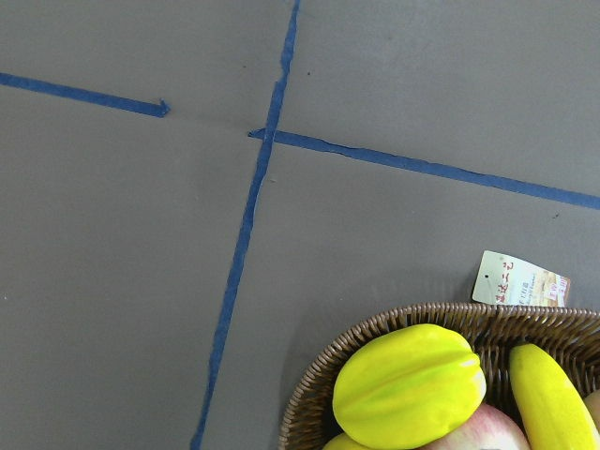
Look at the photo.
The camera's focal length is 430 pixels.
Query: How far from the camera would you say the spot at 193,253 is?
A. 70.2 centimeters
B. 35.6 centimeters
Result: B.
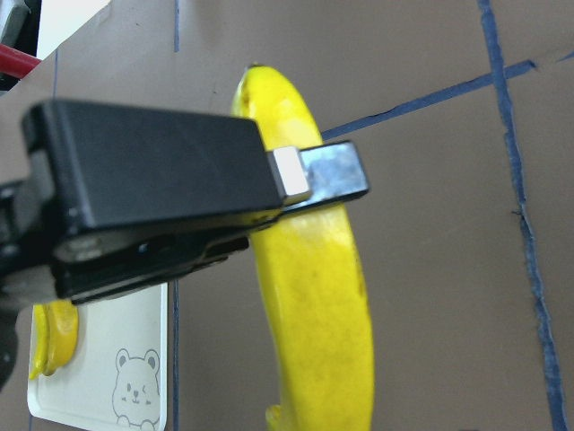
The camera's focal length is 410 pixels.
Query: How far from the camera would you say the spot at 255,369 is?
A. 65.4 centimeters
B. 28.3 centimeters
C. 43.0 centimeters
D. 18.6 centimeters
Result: C.
